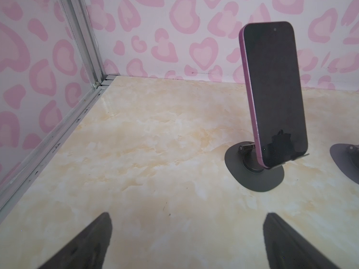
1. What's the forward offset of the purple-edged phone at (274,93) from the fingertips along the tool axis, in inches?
About 4 inches, forward only.
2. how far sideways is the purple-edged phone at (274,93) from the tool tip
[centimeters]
Roughly 10 centimeters to the right.
